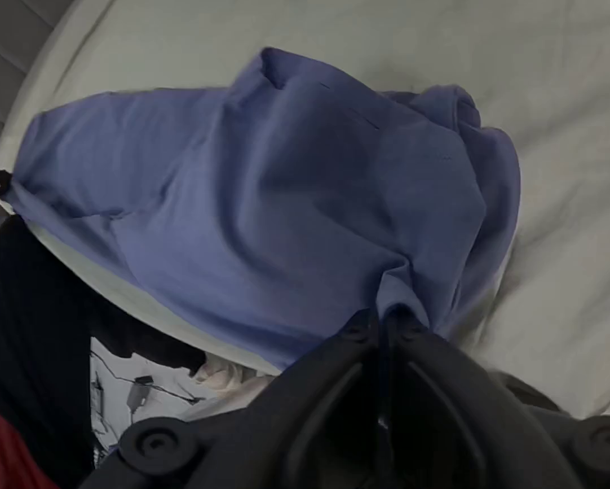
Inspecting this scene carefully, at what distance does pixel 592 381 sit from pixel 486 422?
0.417 feet

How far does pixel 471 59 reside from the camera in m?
0.155

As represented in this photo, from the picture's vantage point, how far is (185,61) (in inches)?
10.40

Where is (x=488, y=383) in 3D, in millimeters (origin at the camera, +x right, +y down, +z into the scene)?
(40, 35, 64)

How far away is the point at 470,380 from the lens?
0.216 feet

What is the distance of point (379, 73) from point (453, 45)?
54 millimetres

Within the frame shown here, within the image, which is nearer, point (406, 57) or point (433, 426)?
point (433, 426)

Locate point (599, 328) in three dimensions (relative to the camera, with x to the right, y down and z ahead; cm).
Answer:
(14.3, 5.3, 11.2)

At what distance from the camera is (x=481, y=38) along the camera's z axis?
0.153 metres

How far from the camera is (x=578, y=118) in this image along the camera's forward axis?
0.409ft

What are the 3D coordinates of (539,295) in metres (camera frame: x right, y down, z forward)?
(0.113, 0.031, 0.129)

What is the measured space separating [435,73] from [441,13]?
57 mm

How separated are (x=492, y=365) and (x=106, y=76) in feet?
1.608

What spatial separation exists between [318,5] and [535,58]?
175 mm

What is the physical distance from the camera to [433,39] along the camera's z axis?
0.167m

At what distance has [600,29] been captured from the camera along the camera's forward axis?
11.5 centimetres

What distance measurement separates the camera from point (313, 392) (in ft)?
0.238

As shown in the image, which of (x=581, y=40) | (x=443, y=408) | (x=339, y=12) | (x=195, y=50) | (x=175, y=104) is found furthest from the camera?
(x=195, y=50)

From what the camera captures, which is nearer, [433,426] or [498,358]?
[433,426]

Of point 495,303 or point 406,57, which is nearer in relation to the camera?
point 495,303

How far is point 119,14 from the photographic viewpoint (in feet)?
1.261

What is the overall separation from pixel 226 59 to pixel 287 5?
0.071 meters

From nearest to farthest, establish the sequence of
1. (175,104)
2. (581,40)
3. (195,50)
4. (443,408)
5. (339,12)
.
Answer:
(443,408), (581,40), (339,12), (175,104), (195,50)
